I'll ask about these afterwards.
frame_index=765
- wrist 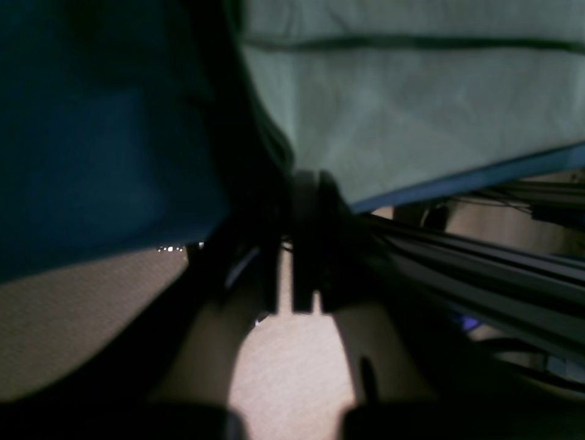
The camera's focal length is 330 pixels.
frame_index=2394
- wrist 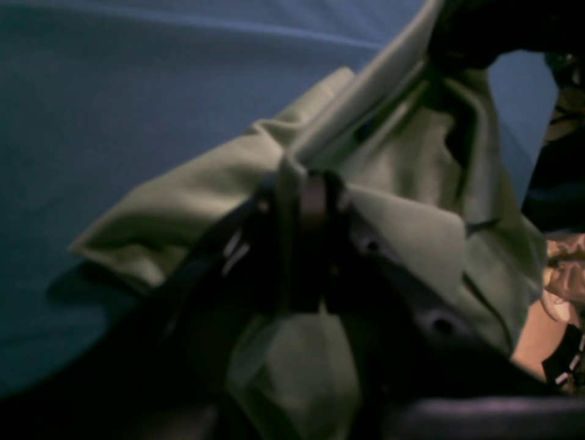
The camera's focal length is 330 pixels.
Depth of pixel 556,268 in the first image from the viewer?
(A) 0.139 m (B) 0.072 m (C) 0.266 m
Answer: (C)
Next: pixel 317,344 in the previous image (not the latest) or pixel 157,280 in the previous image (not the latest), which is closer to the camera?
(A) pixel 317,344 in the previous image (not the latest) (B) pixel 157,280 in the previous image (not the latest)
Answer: (B)
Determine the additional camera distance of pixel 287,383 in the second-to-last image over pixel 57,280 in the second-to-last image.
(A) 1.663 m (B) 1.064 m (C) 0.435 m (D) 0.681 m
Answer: (C)
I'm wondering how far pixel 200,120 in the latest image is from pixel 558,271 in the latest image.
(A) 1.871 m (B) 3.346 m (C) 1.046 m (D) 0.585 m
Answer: (A)
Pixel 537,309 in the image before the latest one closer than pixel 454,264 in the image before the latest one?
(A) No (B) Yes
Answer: (B)
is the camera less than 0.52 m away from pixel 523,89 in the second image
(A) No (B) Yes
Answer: (B)
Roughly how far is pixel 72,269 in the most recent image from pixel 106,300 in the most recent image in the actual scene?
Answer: 0.020 m
